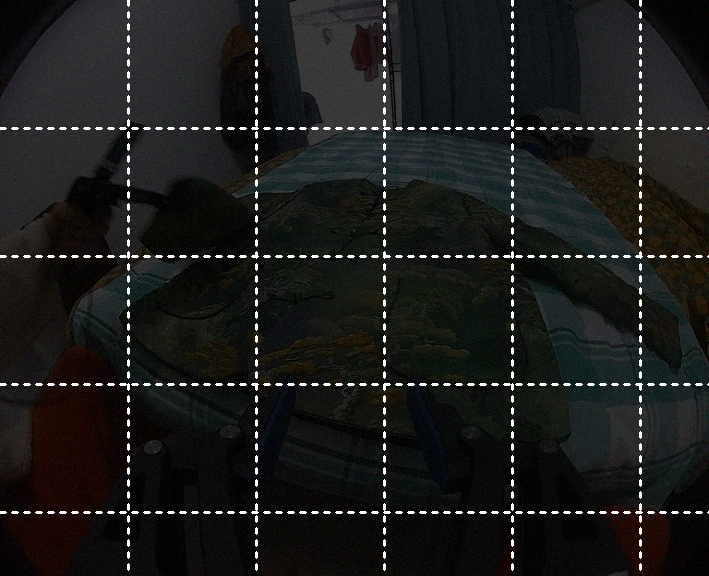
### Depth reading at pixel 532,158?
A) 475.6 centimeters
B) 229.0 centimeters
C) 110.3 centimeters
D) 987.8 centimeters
C

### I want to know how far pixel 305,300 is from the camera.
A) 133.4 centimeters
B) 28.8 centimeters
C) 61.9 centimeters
B

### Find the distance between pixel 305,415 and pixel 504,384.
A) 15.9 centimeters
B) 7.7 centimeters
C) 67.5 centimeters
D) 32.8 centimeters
A

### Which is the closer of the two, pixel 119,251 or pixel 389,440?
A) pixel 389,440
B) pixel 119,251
A

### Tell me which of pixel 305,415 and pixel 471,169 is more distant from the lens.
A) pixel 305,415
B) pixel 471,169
B

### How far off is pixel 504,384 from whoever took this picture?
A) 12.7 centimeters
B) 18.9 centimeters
B

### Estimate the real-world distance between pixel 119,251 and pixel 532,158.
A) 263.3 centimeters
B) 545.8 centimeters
A

